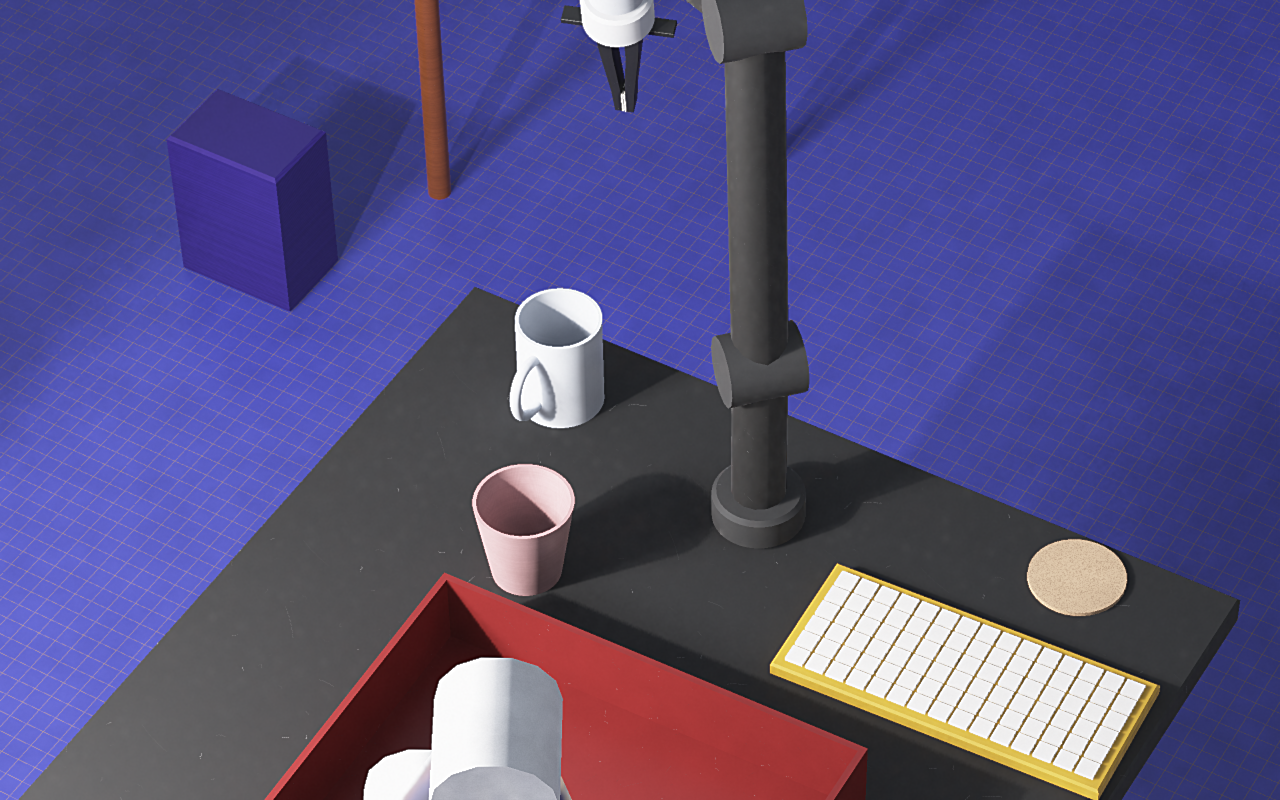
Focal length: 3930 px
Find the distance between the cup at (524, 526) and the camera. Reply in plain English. The estimated depth of the cup at (524, 526) from the camera is 3.42 m.
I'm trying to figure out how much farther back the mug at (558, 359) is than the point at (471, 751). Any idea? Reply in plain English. Relative to the point at (471, 751), the mug at (558, 359) is further back by 0.97 m.
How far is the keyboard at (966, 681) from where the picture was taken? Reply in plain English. The keyboard at (966, 681) has a depth from the camera of 3.30 m.
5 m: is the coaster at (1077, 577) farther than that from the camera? Nope
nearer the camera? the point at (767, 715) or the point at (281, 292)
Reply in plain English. Weighing the point at (767, 715) against the point at (281, 292) for camera distance, the nearer is the point at (767, 715).
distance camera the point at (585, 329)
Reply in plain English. The distance between the lens and the point at (585, 329) is 3.54 m.
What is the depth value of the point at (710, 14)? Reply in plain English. The point at (710, 14) lies at roughly 3.07 m from the camera.
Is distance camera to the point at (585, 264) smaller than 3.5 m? Nope
